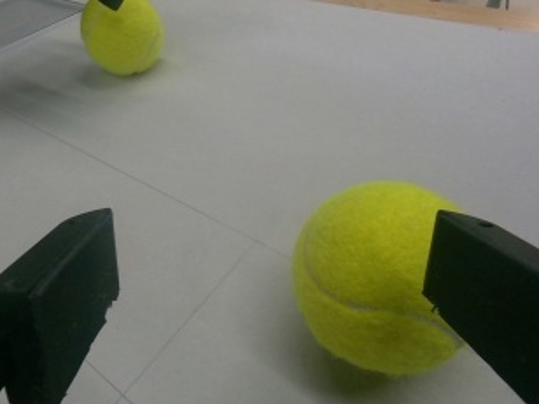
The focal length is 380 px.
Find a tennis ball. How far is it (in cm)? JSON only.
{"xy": [373, 322], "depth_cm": 11.2}
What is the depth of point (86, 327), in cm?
7.8
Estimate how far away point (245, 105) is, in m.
0.282
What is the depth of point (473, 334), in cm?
7.8
